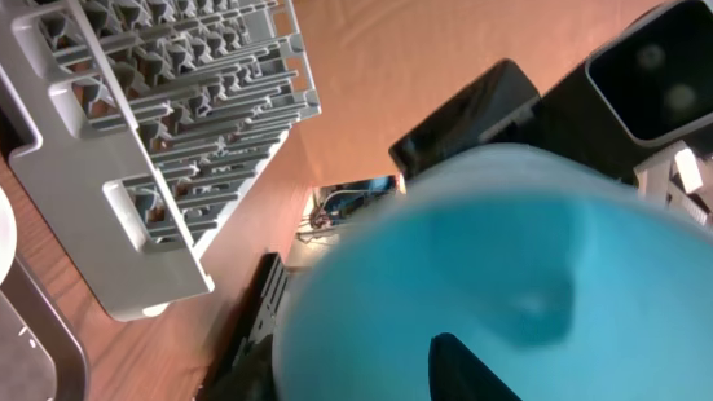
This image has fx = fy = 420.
**Question:** Which sits closer to the camera, point (x=532, y=100) or point (x=255, y=352), in this frame?
**Answer:** point (x=255, y=352)

**Question:** What's the camera's distance to point (x=71, y=238)?
**Answer:** 31.6 centimetres

**Question:** How far is point (x=285, y=9) to point (x=532, y=100)?
**Answer:** 61.7 centimetres

**Question:** Estimate depth: point (x=285, y=9).
**Answer:** 70.1 centimetres

